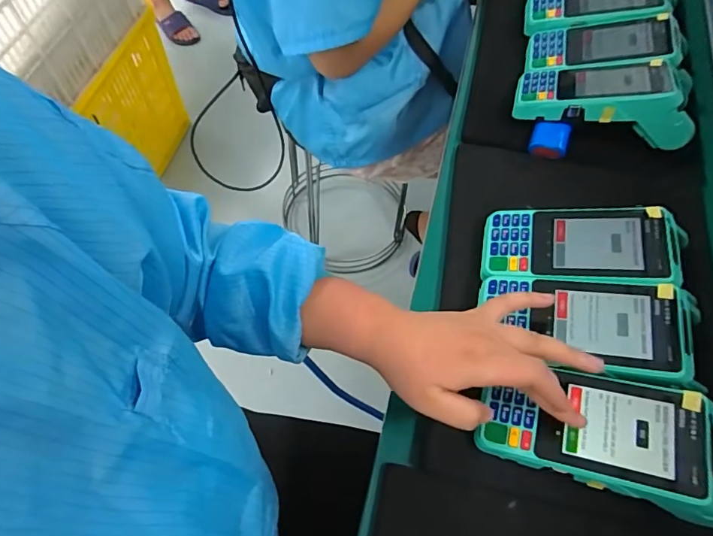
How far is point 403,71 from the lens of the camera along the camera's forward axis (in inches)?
27.79

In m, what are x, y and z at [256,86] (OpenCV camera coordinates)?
(-0.177, -0.319, 0.818)

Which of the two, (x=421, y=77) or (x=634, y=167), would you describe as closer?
(x=634, y=167)

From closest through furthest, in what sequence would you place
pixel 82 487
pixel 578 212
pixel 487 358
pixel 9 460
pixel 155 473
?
pixel 9 460 → pixel 82 487 → pixel 155 473 → pixel 487 358 → pixel 578 212

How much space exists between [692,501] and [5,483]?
0.373 m

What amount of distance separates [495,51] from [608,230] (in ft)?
1.017

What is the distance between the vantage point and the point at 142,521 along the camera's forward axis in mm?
187

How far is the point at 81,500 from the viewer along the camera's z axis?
0.550ft

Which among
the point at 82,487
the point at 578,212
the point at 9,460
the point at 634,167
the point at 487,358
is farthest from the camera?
the point at 634,167

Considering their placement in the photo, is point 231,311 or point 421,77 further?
point 421,77

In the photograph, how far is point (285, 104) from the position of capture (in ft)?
2.620

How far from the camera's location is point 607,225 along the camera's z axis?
16.51 inches

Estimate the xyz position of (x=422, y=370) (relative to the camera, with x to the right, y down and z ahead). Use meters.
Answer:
(0.045, 0.071, 0.316)

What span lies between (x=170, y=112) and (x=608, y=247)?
149.0 cm

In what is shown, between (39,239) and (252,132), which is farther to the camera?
(252,132)

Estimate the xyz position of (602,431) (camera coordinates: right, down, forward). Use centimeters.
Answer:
(17.3, 11.6, 33.4)

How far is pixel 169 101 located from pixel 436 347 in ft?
4.970

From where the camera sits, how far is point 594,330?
37.0 centimetres

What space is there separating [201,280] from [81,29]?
1048mm

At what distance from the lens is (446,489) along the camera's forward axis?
0.349m

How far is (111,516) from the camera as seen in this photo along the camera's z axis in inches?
6.93

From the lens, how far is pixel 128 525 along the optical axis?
7.10 inches

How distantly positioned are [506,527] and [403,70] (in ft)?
1.994
